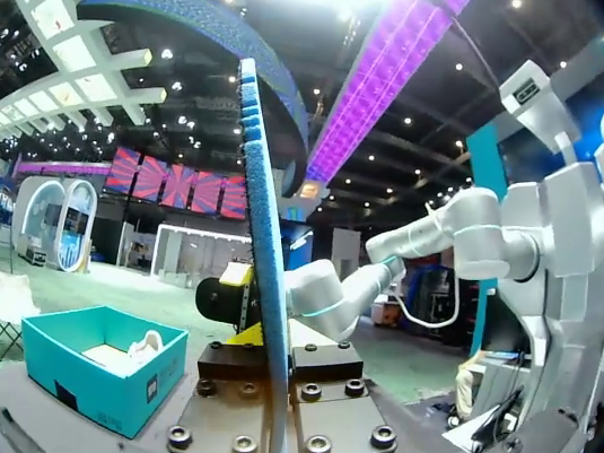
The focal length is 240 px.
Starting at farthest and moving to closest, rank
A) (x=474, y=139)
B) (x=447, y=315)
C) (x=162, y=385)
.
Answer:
(x=447, y=315) → (x=474, y=139) → (x=162, y=385)

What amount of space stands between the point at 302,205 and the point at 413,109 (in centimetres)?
421.2

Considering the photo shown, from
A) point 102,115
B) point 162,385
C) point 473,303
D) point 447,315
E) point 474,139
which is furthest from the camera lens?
point 102,115

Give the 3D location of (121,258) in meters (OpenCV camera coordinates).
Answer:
(-5.425, 0.912, 5.658)

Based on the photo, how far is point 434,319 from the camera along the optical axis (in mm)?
4206

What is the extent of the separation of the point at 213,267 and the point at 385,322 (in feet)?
15.707

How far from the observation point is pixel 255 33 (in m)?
3.136

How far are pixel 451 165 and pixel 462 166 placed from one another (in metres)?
0.362

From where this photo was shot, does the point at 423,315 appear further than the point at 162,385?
Yes

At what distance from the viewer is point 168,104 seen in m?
4.700

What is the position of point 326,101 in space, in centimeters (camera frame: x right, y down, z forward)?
(57.1, -277.4, 476.6)

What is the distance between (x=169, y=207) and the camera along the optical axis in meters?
6.360

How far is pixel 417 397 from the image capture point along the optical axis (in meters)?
1.646

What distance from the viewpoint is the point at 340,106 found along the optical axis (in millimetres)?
4339

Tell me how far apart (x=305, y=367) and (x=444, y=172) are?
23.652 feet

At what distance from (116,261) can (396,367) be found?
24.010 feet

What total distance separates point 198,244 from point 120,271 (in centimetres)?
269.0

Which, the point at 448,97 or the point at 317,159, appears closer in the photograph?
the point at 448,97

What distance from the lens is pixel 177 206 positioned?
642.3cm

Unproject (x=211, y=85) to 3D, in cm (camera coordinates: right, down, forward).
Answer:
(-188.8, -304.5, 421.1)

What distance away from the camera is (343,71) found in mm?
3974

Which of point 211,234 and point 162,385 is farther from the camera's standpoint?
point 211,234

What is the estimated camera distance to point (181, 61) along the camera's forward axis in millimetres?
3488
